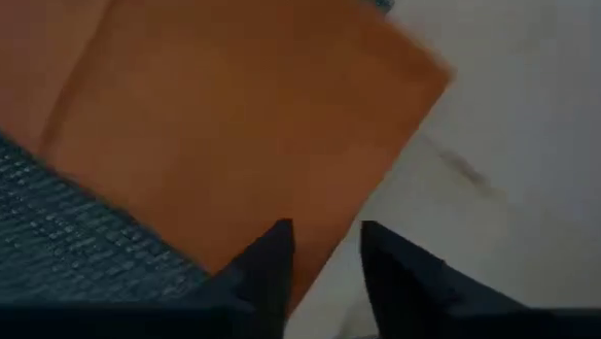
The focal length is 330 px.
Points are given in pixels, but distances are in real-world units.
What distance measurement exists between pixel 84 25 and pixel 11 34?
0.035 meters

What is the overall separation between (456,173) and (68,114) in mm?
174

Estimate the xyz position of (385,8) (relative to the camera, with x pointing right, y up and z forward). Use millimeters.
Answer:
(34, 64, 134)

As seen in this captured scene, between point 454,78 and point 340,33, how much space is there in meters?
0.049

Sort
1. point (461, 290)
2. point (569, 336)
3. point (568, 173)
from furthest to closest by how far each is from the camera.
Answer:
point (568, 173)
point (461, 290)
point (569, 336)

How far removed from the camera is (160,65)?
0.480ft

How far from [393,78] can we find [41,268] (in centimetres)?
18.6

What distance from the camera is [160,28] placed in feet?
0.478

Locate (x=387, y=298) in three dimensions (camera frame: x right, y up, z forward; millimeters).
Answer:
(21, -31, 81)

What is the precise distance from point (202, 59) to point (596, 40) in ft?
0.502

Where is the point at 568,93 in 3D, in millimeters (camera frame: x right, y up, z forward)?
(102, 29, 128)

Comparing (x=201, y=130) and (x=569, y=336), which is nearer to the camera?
(x=569, y=336)

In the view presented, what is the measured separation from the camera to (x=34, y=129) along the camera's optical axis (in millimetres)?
154

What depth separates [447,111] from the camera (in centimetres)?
13.4

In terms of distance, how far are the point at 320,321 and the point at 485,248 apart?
3.05 inches

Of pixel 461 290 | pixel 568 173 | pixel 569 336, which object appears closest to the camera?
pixel 569 336

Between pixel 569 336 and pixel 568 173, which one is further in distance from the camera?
pixel 568 173

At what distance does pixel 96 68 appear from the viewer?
0.491ft

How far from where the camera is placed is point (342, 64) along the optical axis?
14.0 centimetres

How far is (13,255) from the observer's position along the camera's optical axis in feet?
0.516

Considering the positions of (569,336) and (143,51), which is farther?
(143,51)

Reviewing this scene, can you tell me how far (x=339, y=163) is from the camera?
142 mm

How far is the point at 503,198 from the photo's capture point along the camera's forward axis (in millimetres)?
135
